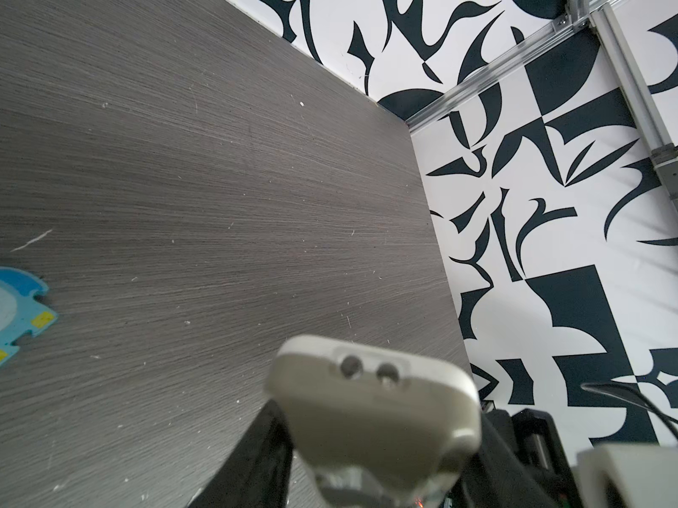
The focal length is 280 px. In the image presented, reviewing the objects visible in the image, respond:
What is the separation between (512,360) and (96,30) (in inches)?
33.52

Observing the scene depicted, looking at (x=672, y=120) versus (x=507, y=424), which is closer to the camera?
(x=507, y=424)

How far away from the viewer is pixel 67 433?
20.8 cm

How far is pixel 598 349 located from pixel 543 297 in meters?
0.131

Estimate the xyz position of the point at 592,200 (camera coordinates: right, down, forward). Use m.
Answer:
(0.526, -0.103, 0.535)

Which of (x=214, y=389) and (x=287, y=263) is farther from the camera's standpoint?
(x=287, y=263)

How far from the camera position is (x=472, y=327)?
0.708 meters

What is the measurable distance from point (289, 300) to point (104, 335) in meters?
0.166

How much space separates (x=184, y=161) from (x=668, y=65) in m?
0.816

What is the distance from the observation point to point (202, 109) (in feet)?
1.094

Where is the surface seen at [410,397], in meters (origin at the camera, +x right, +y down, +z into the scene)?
(0.015, 0.028, 0.059)

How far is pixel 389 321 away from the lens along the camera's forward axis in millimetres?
480

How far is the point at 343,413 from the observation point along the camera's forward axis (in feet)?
0.204

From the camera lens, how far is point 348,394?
6.2cm

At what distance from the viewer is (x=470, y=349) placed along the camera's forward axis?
2.344 feet

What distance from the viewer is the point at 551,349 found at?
59.3 centimetres

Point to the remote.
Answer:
[373, 396]

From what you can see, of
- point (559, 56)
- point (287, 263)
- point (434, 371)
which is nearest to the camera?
point (434, 371)
